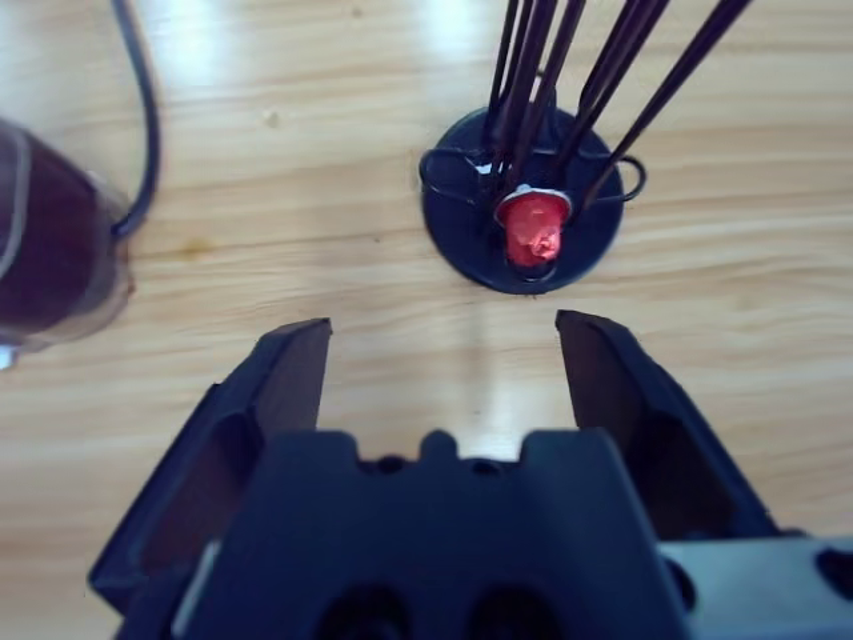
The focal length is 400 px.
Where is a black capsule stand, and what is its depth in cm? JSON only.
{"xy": [460, 255], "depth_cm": 21.7}
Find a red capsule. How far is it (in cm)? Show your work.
Position in the image: (533, 231)
Opposite edges: (519, 267), (539, 188)
Apparent size = sqrt((539 - 519)^2 + (267 - 188)^2) = 81 px
True size ≈ 3.9 cm
Distance from the camera = focal length * true size / apparent size = 400 * 3.9 / 81 = 19.3 cm
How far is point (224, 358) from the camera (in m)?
0.213
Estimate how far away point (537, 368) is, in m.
0.215
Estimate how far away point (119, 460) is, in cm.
20.4
